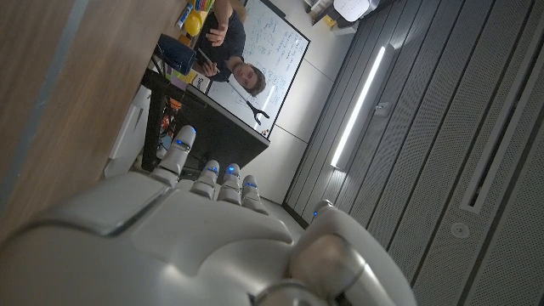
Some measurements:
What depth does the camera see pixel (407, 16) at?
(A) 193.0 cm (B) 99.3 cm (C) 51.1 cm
A
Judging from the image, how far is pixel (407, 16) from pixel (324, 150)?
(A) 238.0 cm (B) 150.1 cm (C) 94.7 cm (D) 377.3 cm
B
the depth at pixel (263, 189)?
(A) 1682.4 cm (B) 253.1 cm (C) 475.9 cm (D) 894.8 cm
B
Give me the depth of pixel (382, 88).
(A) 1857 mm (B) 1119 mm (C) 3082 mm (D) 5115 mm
A
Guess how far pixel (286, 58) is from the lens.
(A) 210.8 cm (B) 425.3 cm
A
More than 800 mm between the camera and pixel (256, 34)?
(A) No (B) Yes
B
